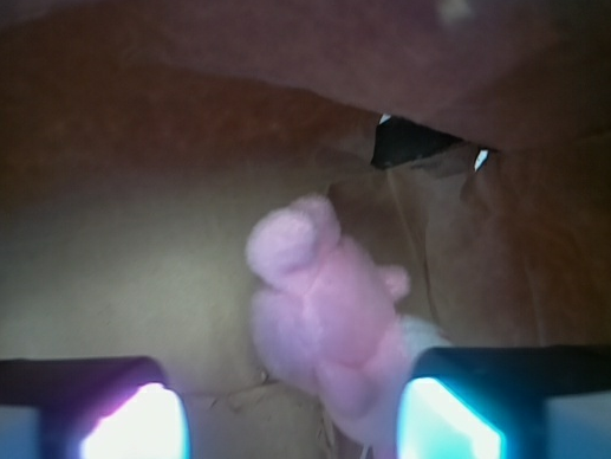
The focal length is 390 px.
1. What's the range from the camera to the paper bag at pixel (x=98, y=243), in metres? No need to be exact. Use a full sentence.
The distance between the lens and the paper bag at pixel (x=98, y=243) is 0.12 m.
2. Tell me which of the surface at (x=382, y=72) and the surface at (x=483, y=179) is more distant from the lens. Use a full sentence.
Depth comparison of the surface at (x=382, y=72) and the surface at (x=483, y=179): the farther is the surface at (x=483, y=179).
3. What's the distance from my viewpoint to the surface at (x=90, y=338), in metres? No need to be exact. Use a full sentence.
The distance from the camera to the surface at (x=90, y=338) is 0.12 m.
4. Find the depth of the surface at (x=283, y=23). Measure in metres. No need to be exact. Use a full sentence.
The surface at (x=283, y=23) sits 0.07 m from the camera.
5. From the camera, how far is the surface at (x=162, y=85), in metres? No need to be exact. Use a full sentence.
The z-distance from the camera to the surface at (x=162, y=85) is 0.10 m.
